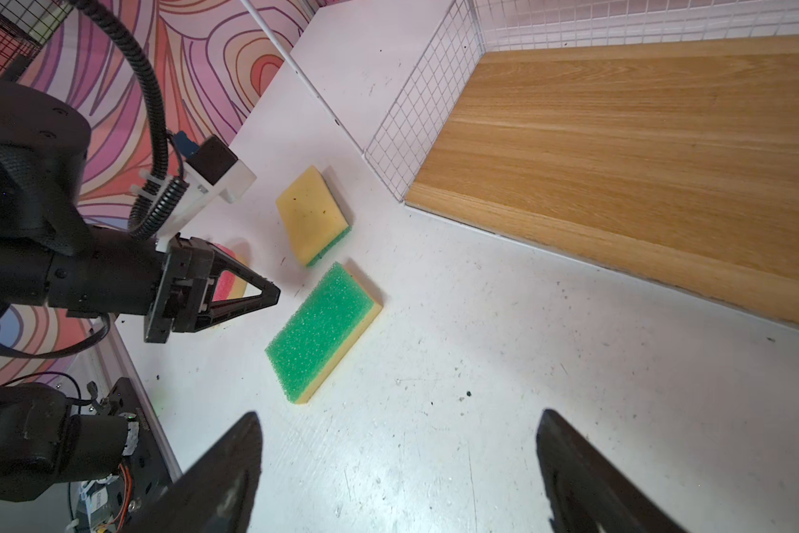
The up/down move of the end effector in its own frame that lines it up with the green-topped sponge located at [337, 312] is 10.7 cm down.
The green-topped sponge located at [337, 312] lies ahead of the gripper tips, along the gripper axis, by 19.0 cm.
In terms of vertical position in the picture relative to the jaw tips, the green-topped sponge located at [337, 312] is further up.
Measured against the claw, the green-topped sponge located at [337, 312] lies left.
